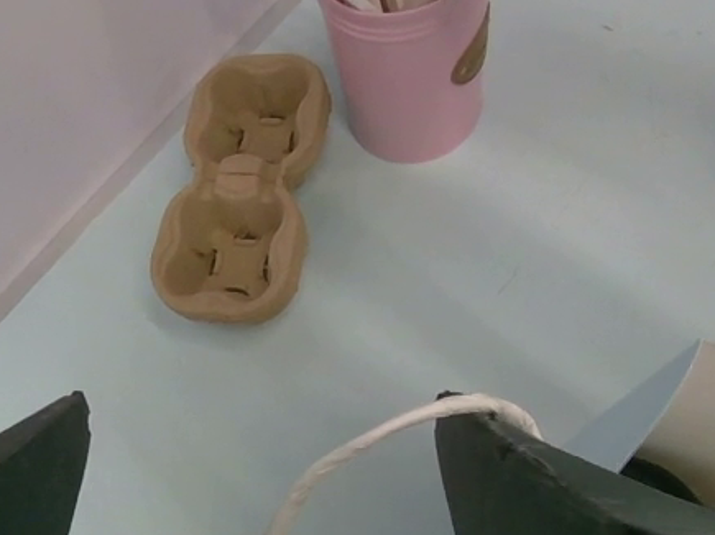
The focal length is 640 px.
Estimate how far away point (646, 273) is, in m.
0.429
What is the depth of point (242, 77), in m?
0.499
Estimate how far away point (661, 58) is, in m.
0.471
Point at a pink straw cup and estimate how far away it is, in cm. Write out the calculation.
Pixel: (410, 63)
Opposite edges: (340, 75), (485, 53)
Size in pixels = √((485 − 340)² + (75 − 53)²) = 147 px
Real size ≈ 9.6 cm
Distance from the camera = focal length × real size / size in pixels = 640 × 9.6 / 147 = 41.8 cm
